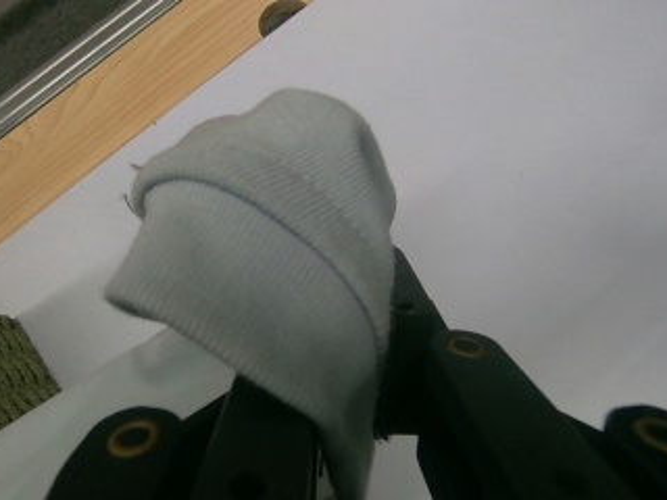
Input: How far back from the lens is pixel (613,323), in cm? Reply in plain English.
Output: The distance between the camera and pixel (613,323) comes out to 32 centimetres.
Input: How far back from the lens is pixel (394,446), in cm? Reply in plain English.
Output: The distance between the camera and pixel (394,446) comes out to 30 centimetres.
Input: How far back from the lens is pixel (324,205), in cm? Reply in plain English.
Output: The distance between the camera and pixel (324,205) comes out to 8 centimetres.
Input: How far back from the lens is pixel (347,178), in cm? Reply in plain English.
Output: The distance between the camera and pixel (347,178) comes out to 8 centimetres.
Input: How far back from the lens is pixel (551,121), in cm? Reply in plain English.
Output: The distance between the camera and pixel (551,121) comes out to 35 centimetres.
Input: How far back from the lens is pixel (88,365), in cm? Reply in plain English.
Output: The distance between the camera and pixel (88,365) comes out to 32 centimetres.
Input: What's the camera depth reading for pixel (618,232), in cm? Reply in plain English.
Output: Pixel (618,232) lies at roughly 33 centimetres from the camera.
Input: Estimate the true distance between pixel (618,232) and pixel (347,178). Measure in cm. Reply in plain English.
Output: The distance separating pixel (618,232) and pixel (347,178) is roughly 32 centimetres.
